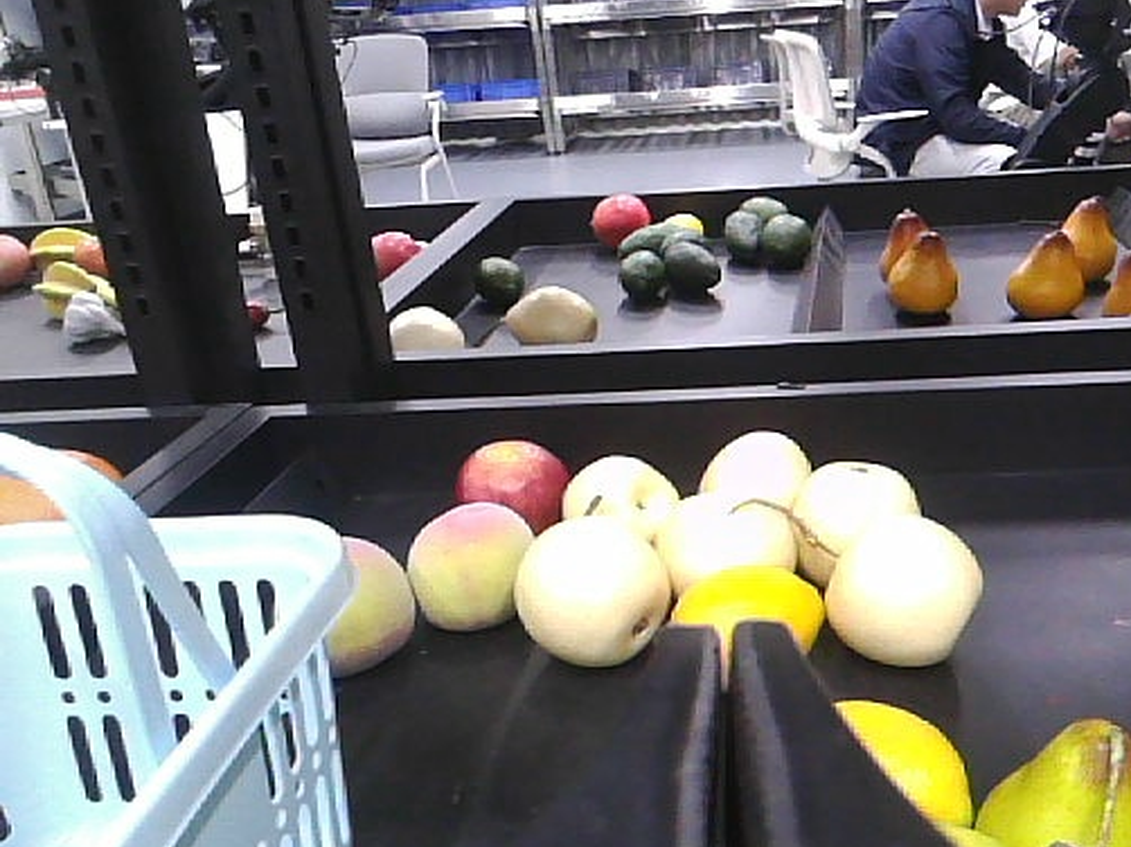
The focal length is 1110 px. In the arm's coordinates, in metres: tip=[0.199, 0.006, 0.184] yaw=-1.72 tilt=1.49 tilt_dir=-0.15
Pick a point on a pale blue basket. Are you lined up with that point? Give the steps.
Pale blue basket: at (134, 685)
Spot straight below the gripper: below the picture
Offset right in the picture ≈ -0.169 m
Offset up in the picture ≈ 0.167 m
Picture right, in the arm's axes = (cos(yaw), sin(yaw)) = (cos(-1.72), sin(-1.72)) = (-0.149, -0.989)
Picture up, in the arm's axes = (-sin(yaw), cos(yaw)) = (0.989, -0.149)
Move = offset right * picture right + offset up * picture up = -0.169 * (-0.149, -0.989) + 0.167 * (0.989, -0.149) = (0.190, 0.142) m
New position = tip + move = (0.199, 0.006) + (0.190, 0.142) = (0.389, 0.148) m
Distance to move = sqrt(0.190^2 + 0.142^2) = 0.237 m
Lined up (within 0.02 m)? 0.237 >= 0.02, so no
